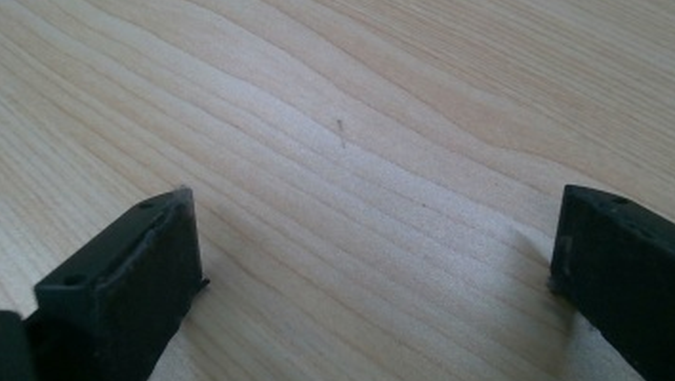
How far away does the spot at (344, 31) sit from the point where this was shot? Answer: The z-distance from the camera to the spot at (344, 31) is 5.5 inches.
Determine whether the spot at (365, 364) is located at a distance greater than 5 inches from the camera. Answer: no
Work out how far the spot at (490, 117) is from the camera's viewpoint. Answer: The photo places the spot at (490, 117) at a depth of 4.9 inches.
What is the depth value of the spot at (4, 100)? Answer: The spot at (4, 100) appears at a camera distance of 5.0 inches.
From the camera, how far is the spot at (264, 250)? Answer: In camera coordinates, the spot at (264, 250) has a depth of 4.2 inches.
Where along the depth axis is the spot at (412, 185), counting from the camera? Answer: The spot at (412, 185) sits 4.5 inches from the camera.
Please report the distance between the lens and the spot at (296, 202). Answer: The camera sees the spot at (296, 202) at a depth of 4.4 inches.
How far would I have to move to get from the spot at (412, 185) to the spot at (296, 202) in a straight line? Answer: The spot at (296, 202) lies at a distance from the spot at (412, 185) of about 1.3 inches.
